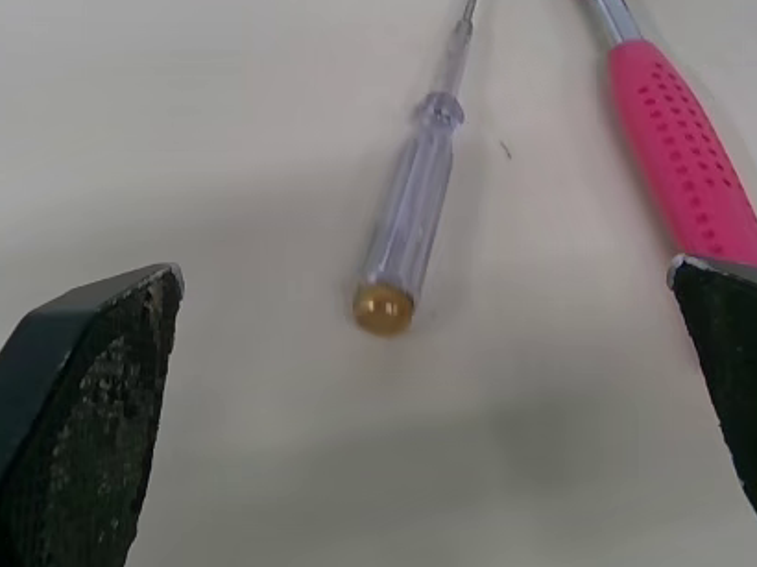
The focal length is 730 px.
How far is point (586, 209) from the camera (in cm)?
16.1
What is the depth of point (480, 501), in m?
0.119
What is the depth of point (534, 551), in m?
0.110
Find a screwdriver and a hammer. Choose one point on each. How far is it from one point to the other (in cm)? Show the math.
Screwdriver: at (383, 305), depth ≈ 14.0 cm
Hammer: at (685, 167), depth ≈ 15.9 cm
Offset in the image plane ≈ 7.3 cm
Depth offset = 15.9 − 14.0 = 1.9 cm
Straight-line distance = √(offset in the image plane² + depth offset²) = √(7.3² + 1.9²) = 7.5 cm
